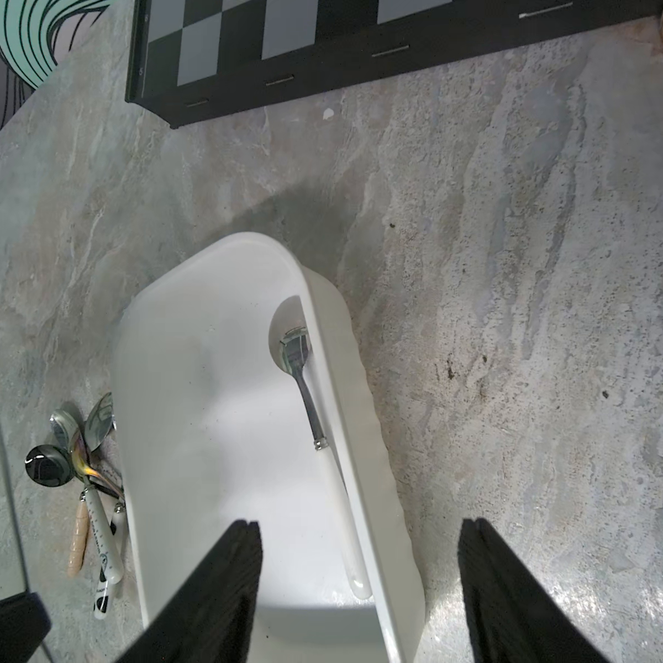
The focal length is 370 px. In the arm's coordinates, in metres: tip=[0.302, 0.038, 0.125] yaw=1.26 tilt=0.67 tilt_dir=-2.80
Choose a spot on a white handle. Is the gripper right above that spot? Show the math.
White handle: pixel (326, 459)
Where the gripper would land: (448, 439)
Error right in the picture ~ -0.074 m
Error up in the picture ~ -0.018 m
Picture right, in the arm's axes = (cos(yaw), sin(yaw)) = (cos(1.26), sin(1.26)) = (0.306, 0.952)
Picture up, in the arm's axes = (-sin(yaw), cos(yaw)) = (-0.952, 0.306)
Move = error right * picture right + error up * picture up = -0.074 * (0.306, 0.952) + (-0.018) * (-0.952, 0.306) = (-0.006, -0.076) m
New position = tip + move = (0.302, 0.038) + (-0.006, -0.076) = (0.296, -0.038) m
Distance to move = sqrt((-0.006)**2 + (-0.076)**2) = 0.076 m
Lined up (within 0.02 m)? 0.076 >= 0.02, so no
